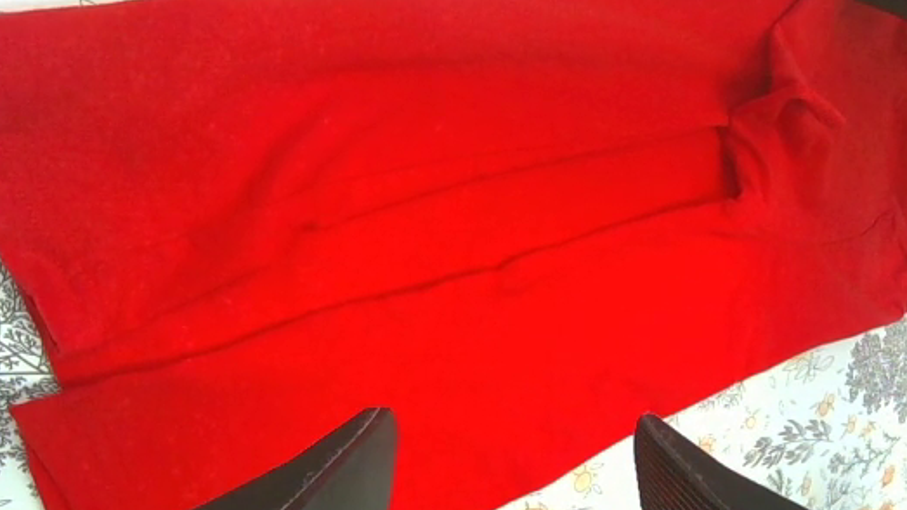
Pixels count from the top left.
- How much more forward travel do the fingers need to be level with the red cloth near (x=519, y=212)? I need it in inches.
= 7.2
